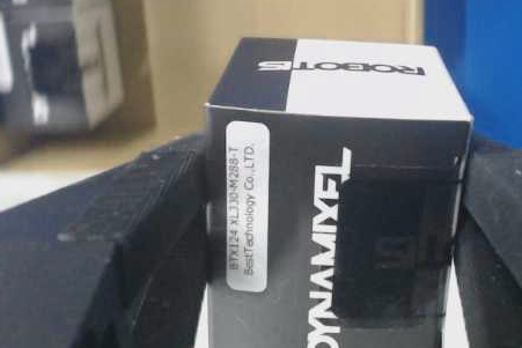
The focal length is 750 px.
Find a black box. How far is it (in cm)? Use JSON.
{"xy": [337, 139], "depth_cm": 13.5}
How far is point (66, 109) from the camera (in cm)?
37.9
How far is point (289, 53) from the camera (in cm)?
17.2
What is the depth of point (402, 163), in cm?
13.6
